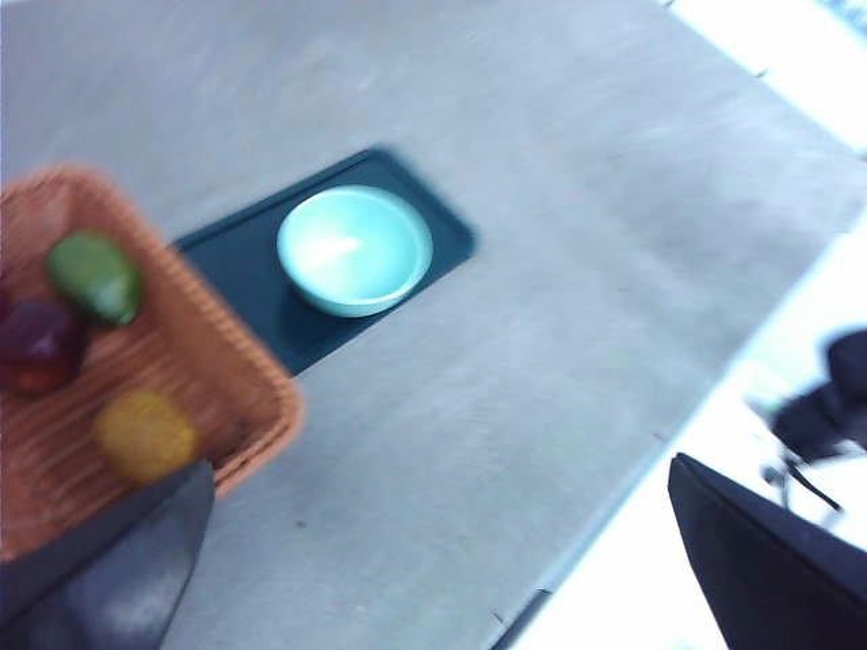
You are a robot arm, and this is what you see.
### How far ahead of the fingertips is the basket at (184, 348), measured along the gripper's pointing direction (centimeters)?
Approximately 33.5 cm.

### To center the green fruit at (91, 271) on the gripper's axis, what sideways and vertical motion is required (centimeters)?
You'd move 25.4 cm left and 4.8 cm down.

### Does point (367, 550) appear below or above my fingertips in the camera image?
Point (367, 550) appears below the fingertips in the camera image.

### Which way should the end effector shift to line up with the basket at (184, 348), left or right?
Left, as far as I can tell.

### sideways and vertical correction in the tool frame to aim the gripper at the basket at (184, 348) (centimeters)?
You'd move 20.1 cm left and 11.3 cm down.

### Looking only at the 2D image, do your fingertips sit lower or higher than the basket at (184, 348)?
In the 2D image, the fingertips appear lower than the basket at (184, 348).

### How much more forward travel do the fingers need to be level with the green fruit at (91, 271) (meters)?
Close to 0.324 m.

